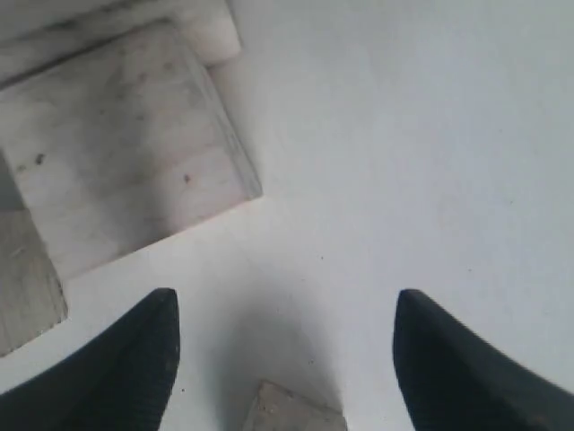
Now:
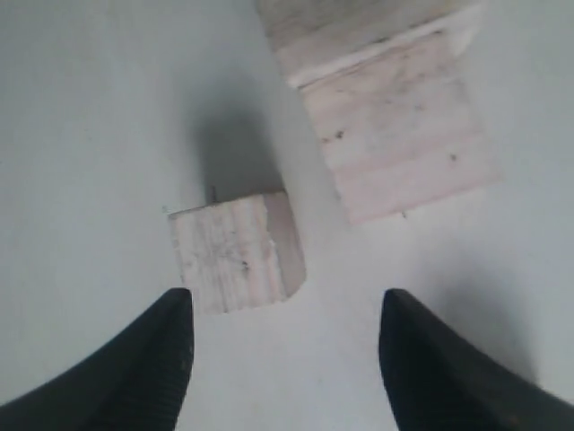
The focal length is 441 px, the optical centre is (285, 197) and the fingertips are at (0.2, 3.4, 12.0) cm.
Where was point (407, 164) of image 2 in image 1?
[131, 193]
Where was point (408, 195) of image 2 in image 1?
[135, 233]
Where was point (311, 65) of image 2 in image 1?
out of view
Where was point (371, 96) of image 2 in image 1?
[79, 105]
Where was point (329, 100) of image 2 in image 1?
[25, 112]
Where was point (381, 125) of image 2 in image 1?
[93, 142]
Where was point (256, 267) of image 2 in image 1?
out of view
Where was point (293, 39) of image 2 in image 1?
out of view
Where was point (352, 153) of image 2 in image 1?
[57, 185]
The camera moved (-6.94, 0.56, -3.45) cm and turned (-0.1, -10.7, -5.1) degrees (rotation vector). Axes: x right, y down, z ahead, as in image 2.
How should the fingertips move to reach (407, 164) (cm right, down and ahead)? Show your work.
Same point in image 1: (131, 193)
Lens distortion: small
Corrected for the turn = (131, 193) rotated by (0.1, 10.7, 5.1) degrees = (220, 183)
Shift in x = 220 − 407 = -187 px
Pixels from centre = 220 − 285 = -65 px
Depth = (focal length × move right − pixels from centre × move ahead) / shift = (441 × (-6.94) − (-65) × (-3.45)) / (-187) = (-3060.54 − 224.25) / (-187) = -3284.79 / (-187) = 17.6 cm
Right of the camera = (x − centre x) × depth / focal length = (407 − 285) × 17.6 / 441 = 4.9 cm
Down from the camera = (y − centre y) × depth / focal length = (164 − 197) × 17.6 / 441 = -1.3 cm
From the fingertips = (right, down, depth) − fingertips = (4.9, -1.3, 17.6) − (0.2, 3.4, 12.0) = (4.7, -4.7, 5.6) cm
Between the fingers? no
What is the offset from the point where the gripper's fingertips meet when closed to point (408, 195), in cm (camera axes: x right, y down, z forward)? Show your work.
Same point in image 1: (135, 233)
Lens distortion: small
Corrected for the turn = (135, 233) rotated by (0.1, 10.7, 5.1) degrees = (220, 221)
Shift in x = 220 − 408 = -188 px
Pixels from centre = 220 − 285 = -65 px
Depth = (focal length × move right − pixels from centre × move ahead) / shift = (441 × (-6.94) − (-65) × (-3.45)) / (-188) = (-3060.54 − 224.25) / (-188) = -3284.79 / (-188) = 17.5 cm
Right of the camera = (x − centre x) × depth / focal length = (408 − 285) × 17.5 / 441 = 4.9 cm
Down from the camera = (y − centre y) × depth / focal length = (195 − 197) × 17.5 / 441 = -0.1 cm
From the fingertips = (right, down, depth) − fingertips = (4.9, -0.1, 17.5) − (0.2, 3.4, 12.0) = (4.7, -3.5, 5.5) cm
Between the fingers? no
